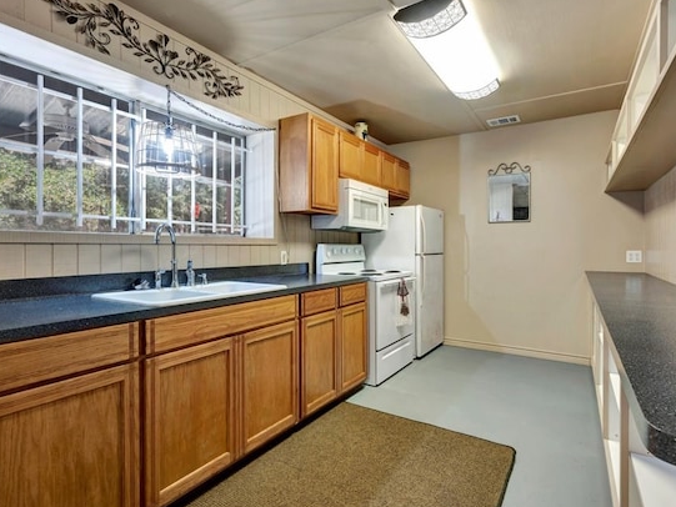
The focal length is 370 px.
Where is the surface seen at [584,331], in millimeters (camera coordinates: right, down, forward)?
(2329, 732, 3484)

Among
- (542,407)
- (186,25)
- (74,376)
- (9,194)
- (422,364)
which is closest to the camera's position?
(74,376)

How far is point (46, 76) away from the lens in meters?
1.91

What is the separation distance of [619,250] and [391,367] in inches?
92.1

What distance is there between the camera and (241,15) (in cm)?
200

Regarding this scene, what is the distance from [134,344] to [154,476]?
0.55m

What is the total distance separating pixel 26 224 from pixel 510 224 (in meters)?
3.84

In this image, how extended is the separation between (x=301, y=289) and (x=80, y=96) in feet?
5.29

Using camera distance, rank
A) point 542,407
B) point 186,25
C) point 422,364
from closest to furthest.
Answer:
point 186,25
point 542,407
point 422,364

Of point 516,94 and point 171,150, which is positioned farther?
point 516,94

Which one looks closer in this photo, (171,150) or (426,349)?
(171,150)

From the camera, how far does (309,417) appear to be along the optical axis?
2.45 m

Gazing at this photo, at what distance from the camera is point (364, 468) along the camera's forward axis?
6.32 ft

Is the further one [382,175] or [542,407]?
[382,175]

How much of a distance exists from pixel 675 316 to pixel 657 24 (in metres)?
1.02

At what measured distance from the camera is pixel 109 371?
1386 millimetres

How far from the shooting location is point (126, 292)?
1925 millimetres

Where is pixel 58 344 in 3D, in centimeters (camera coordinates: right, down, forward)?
(-91, 29, 125)

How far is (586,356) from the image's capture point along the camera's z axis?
3463 millimetres

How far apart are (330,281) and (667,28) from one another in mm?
2061

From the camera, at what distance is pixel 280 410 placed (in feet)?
7.06

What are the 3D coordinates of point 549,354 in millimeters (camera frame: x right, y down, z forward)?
(2073, 980, 3628)

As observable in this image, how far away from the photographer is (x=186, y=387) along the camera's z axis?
1652mm
